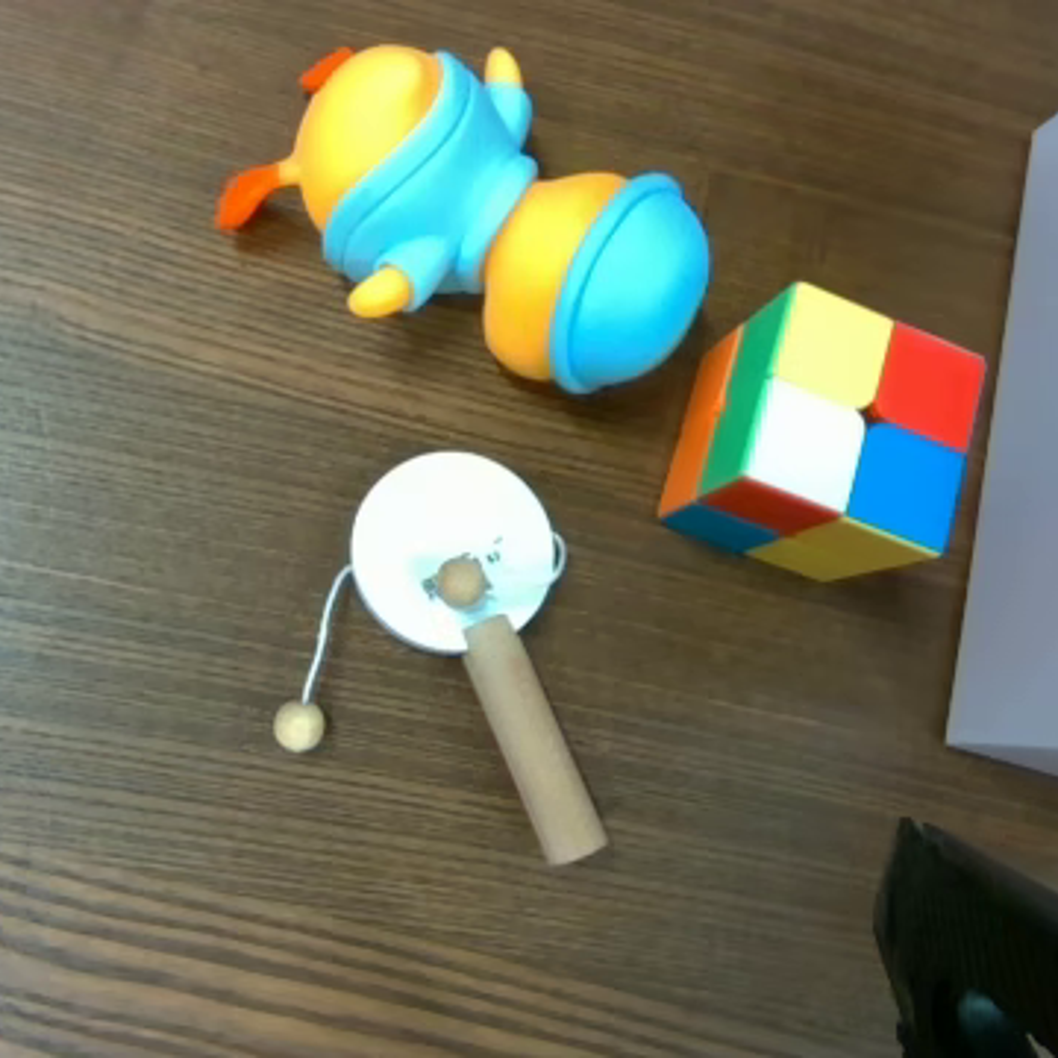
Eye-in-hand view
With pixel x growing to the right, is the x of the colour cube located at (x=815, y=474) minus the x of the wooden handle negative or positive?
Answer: Positive
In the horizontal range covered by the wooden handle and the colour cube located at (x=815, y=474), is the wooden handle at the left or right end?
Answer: Left
